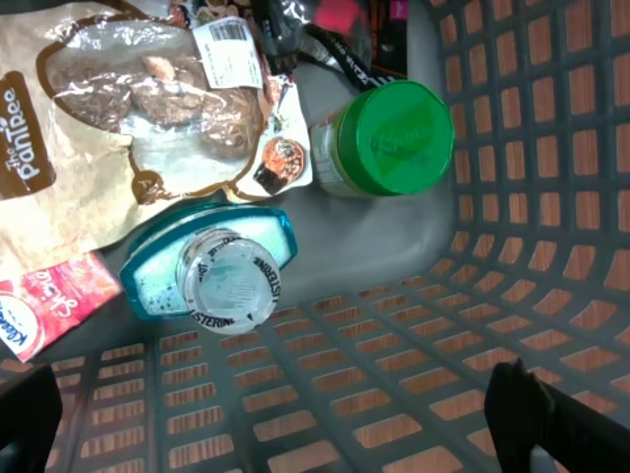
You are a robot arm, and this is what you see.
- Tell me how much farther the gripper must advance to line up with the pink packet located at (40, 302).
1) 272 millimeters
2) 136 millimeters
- 2
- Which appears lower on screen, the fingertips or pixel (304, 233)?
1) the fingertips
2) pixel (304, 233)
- 1
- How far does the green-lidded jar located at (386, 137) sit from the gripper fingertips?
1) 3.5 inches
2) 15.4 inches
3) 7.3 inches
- 3
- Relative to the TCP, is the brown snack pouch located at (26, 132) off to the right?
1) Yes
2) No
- 2
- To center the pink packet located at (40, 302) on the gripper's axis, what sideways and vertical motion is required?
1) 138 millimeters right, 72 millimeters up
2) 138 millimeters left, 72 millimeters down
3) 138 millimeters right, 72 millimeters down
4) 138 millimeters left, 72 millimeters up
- 2
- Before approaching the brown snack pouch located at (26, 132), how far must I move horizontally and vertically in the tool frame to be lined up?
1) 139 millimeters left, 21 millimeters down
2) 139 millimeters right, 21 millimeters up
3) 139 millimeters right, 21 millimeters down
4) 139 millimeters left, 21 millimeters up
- 4
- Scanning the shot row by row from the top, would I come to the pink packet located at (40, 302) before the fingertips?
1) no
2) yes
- 2
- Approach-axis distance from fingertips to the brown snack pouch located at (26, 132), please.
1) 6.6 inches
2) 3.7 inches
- 1
